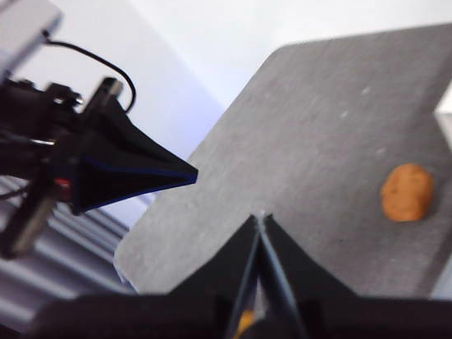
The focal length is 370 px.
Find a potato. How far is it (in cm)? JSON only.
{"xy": [406, 192], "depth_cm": 50.3}
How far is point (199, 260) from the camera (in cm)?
71.7
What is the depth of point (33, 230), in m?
0.252
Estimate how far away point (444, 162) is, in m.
0.556
